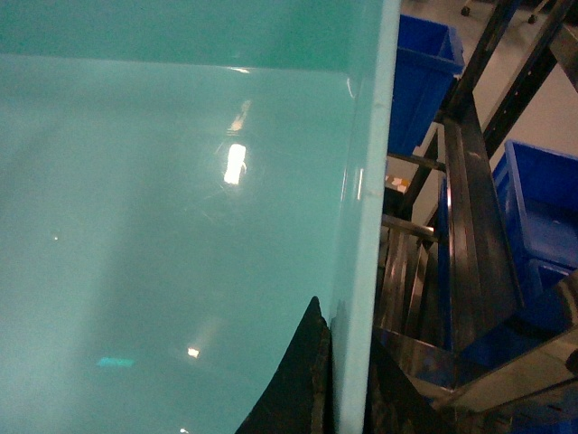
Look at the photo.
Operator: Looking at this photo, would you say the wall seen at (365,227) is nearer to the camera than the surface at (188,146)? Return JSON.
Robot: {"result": true}
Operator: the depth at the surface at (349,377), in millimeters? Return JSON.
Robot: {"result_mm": 70}
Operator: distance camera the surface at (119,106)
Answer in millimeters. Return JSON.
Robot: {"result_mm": 200}
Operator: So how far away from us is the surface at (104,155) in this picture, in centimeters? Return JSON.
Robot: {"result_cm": 19.4}
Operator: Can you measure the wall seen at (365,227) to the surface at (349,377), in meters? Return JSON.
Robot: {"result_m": 0.030}
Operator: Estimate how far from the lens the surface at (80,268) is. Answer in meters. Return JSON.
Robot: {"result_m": 0.178}
